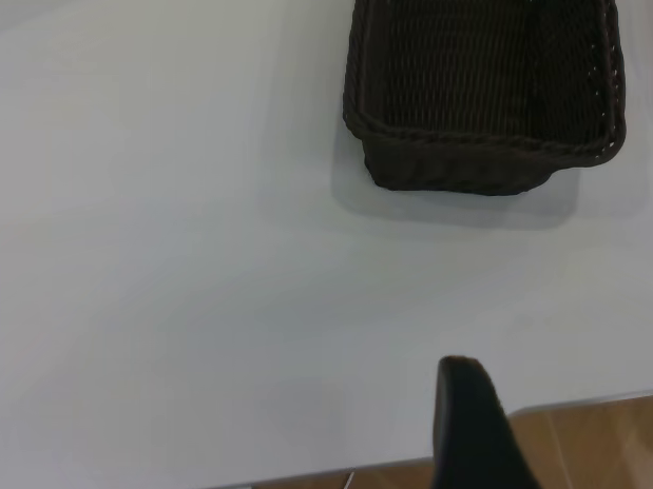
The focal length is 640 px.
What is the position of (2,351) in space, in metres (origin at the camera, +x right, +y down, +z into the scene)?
(-0.248, 0.082, 0.499)

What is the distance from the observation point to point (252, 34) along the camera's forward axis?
63.5 centimetres

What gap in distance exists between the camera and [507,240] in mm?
521

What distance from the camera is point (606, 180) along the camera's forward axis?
0.54 meters

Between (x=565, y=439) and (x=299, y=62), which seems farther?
(x=565, y=439)

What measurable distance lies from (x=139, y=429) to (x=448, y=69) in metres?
0.40

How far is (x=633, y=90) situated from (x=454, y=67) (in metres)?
0.16

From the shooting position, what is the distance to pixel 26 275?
527 mm

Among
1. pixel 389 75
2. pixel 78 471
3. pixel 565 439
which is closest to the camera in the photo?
pixel 78 471

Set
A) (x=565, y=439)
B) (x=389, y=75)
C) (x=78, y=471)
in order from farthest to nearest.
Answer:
(x=565, y=439) > (x=389, y=75) > (x=78, y=471)

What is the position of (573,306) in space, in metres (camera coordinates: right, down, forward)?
(0.188, 0.047, 0.494)

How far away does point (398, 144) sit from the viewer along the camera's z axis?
0.44 meters

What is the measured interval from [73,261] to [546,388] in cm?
38.1

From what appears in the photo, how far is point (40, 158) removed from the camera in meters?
0.58

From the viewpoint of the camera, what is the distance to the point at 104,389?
482 millimetres

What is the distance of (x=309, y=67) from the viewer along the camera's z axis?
2.010ft

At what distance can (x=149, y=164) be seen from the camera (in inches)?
22.47

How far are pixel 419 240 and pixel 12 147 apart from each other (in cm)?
37.2

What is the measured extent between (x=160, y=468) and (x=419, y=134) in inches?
11.53

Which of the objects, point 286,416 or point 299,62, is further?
point 299,62

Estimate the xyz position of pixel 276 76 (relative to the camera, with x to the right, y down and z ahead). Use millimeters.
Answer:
(-46, -158, 610)

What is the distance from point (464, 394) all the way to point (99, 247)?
0.48 metres
